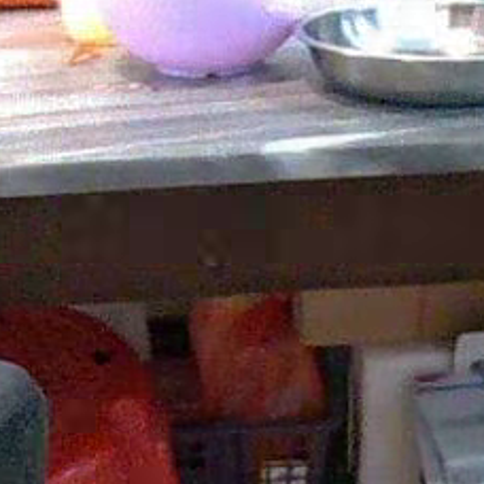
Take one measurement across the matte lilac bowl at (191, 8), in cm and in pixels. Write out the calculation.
Actual size ≈ 11.8 cm
Edges: (100, 12), (308, 4)
Size in the image = √((308 − 100)² + (12 − 4)²) = 208 px
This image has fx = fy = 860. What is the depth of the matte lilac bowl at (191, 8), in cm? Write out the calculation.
Depth = focal length × actual size / size in the image = 860 × 11.8 / 208 = 48.8 cm
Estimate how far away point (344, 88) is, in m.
0.461
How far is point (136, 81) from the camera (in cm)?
50.6
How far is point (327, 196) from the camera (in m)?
0.419
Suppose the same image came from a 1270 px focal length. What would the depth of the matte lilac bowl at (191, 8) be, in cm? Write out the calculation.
Depth = focal length × actual size / size in the image = 1270 × 11.8 / 208 = 72.0 cm
